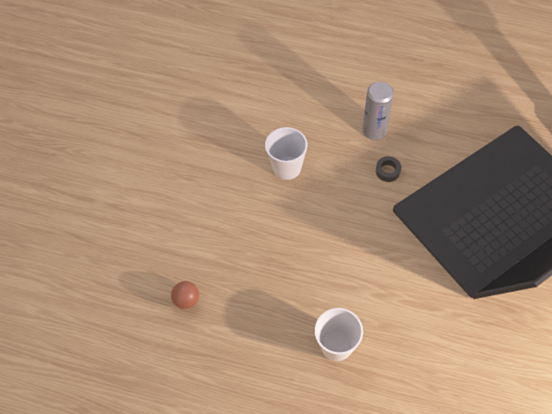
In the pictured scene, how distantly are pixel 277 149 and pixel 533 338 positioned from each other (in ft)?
2.008

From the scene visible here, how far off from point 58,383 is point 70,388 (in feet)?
0.076

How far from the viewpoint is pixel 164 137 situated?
4.689ft

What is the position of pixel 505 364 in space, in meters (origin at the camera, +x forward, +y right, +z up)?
(1.161, 0.407, -0.279)

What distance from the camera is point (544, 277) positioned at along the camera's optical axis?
1012mm

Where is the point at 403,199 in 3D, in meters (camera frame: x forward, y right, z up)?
(1.321, 0.256, 0.015)

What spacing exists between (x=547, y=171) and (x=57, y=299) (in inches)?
39.13

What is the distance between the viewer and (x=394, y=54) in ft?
5.007

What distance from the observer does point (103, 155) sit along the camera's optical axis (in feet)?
4.631

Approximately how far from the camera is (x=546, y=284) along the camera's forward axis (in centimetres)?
123.2

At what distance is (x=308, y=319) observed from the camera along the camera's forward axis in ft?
3.990

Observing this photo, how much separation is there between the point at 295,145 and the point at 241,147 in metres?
0.122

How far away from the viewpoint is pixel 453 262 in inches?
49.17

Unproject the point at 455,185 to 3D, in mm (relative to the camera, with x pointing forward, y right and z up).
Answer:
(1333, 363, 44)

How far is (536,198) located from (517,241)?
0.368 feet

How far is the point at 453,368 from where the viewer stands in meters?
1.161

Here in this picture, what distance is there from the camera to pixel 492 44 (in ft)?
5.029
